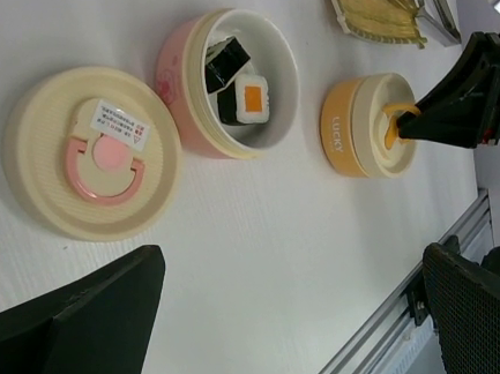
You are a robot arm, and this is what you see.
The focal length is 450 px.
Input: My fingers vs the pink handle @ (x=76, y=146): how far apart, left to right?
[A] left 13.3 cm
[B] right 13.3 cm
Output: A
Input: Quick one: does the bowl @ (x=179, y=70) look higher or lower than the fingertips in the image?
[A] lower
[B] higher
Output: B
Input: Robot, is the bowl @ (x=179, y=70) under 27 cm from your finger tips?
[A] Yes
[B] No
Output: A
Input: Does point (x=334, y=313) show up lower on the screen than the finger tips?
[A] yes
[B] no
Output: A
